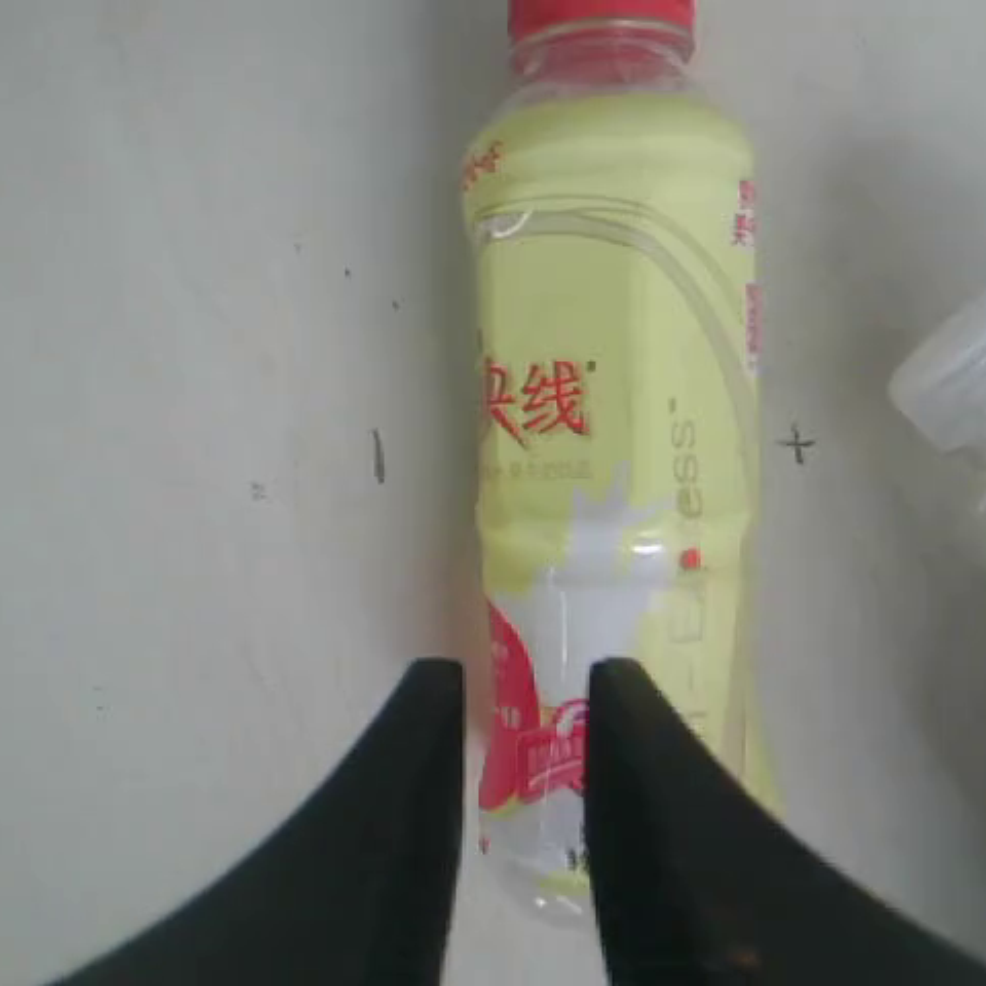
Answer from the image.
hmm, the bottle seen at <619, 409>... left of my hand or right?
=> right
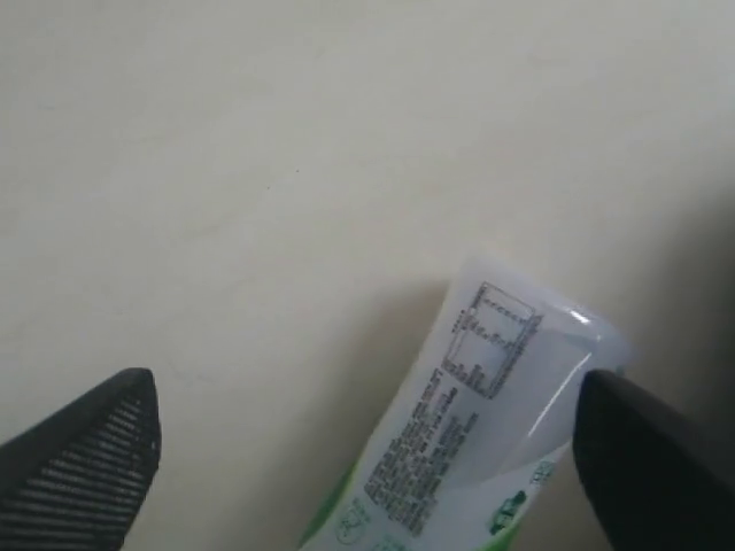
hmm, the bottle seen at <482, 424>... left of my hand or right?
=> right
